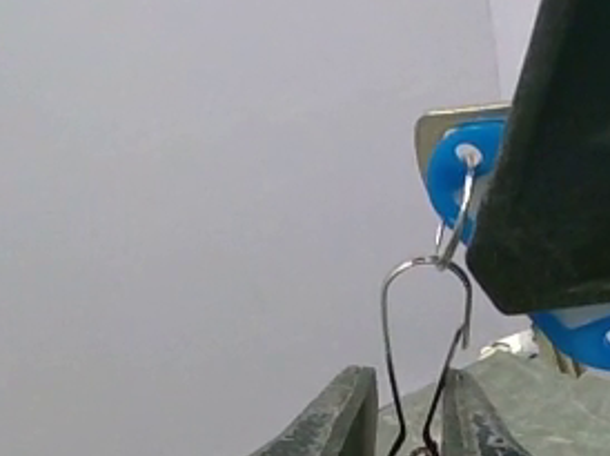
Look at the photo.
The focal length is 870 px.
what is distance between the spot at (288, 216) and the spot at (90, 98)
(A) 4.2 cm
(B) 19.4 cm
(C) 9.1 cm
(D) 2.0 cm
B
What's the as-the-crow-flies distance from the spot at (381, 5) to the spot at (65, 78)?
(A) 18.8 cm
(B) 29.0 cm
B
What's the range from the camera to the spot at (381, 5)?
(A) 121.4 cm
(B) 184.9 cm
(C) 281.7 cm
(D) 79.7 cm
D
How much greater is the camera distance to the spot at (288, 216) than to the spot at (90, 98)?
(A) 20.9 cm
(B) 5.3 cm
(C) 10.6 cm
C
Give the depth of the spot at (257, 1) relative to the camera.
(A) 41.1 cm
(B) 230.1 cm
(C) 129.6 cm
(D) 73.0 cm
D
